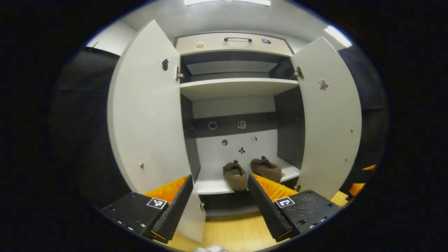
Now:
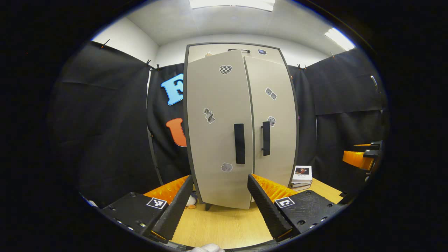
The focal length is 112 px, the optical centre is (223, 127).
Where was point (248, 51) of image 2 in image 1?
[250, 39]
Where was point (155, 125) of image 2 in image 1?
hidden
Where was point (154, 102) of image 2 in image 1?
hidden
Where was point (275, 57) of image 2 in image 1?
[282, 47]
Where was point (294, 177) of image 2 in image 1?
hidden
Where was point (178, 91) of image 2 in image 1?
hidden
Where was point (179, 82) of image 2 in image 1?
hidden
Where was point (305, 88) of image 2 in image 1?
hidden
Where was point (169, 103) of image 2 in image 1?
hidden
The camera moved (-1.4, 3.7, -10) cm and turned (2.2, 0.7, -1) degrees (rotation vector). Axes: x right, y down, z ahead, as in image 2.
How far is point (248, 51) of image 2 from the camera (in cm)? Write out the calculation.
In image 1: (250, 39)
Lens distortion: too large to triangulate
Estimated depth ≈ 41.5 cm
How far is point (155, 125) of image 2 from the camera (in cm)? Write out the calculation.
In image 1: hidden, so can't triangulate
Estimated depth ≈ 86.7 cm
